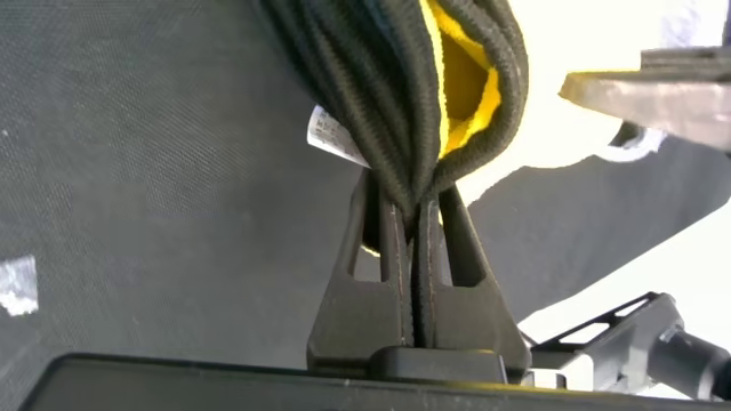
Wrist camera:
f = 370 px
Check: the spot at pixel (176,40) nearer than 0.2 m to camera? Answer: Yes.
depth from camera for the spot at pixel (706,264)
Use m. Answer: 0.615 m.
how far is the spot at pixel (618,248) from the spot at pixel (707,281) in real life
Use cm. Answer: 37.1 cm.
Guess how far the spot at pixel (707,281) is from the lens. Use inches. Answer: 25.3 in.
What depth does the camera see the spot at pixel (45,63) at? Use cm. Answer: 14.2 cm.
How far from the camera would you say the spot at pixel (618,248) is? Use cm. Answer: 44.1 cm.
